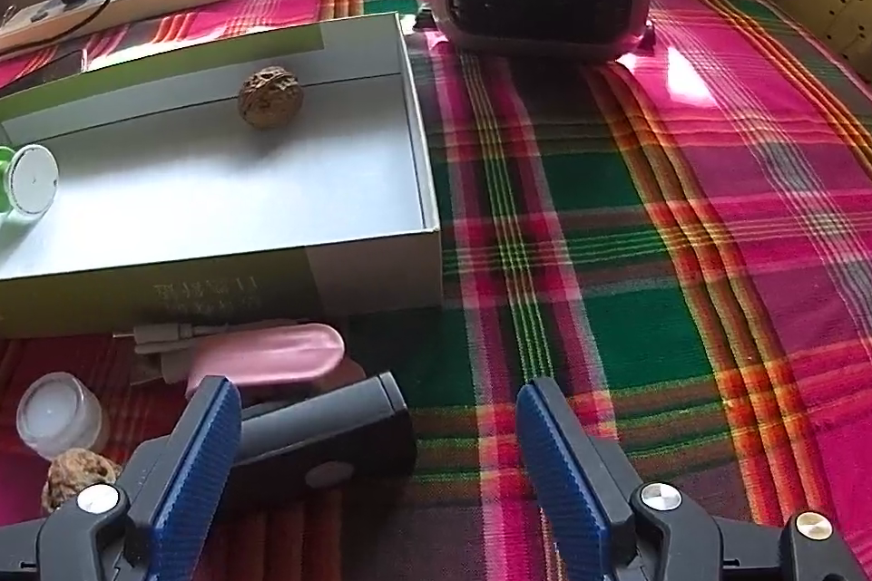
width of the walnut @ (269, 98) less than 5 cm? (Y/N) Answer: Y
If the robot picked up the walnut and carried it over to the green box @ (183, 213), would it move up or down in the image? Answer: down
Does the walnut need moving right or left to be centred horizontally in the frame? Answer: right
